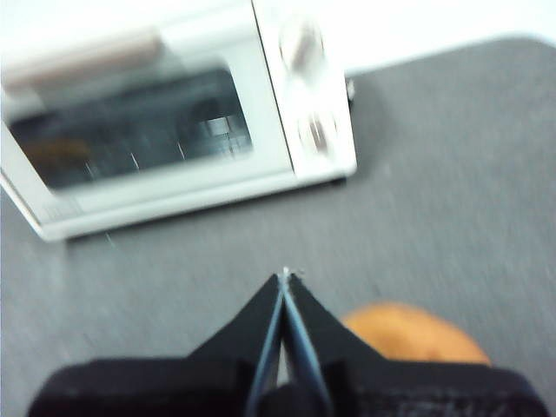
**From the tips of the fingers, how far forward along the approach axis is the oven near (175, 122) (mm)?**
255

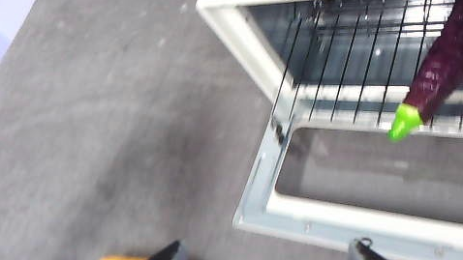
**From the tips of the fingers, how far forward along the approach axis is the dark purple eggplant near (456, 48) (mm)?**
241

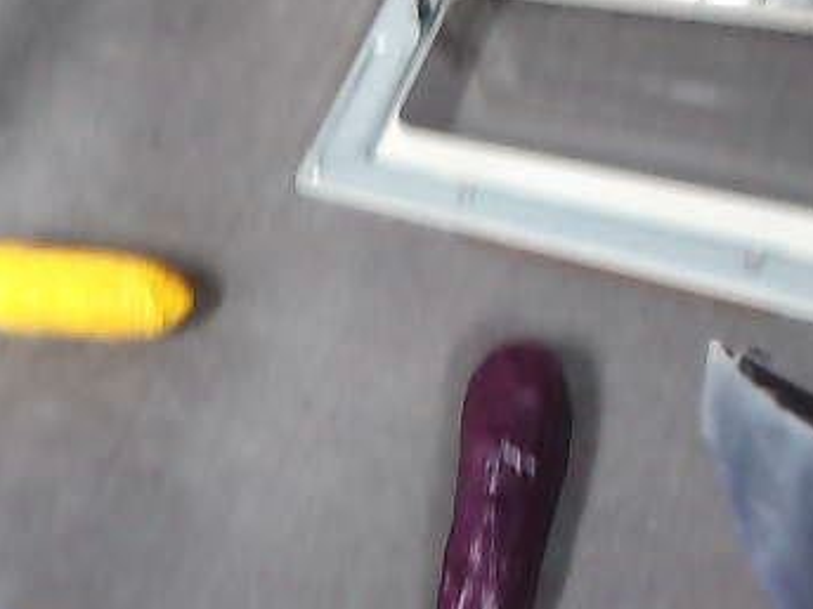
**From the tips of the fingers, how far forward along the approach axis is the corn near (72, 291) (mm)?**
338

